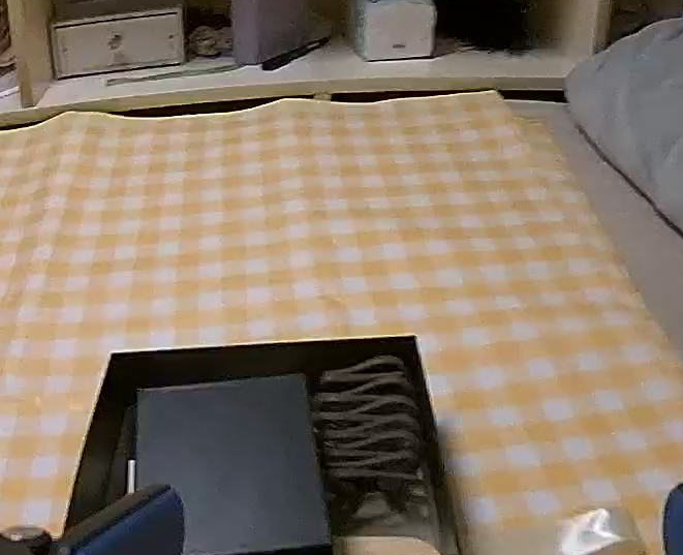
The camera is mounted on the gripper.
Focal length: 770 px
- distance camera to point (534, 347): 55.7 cm
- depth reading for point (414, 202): 71.5 cm
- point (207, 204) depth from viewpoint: 72.3 cm
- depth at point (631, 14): 99.9 cm
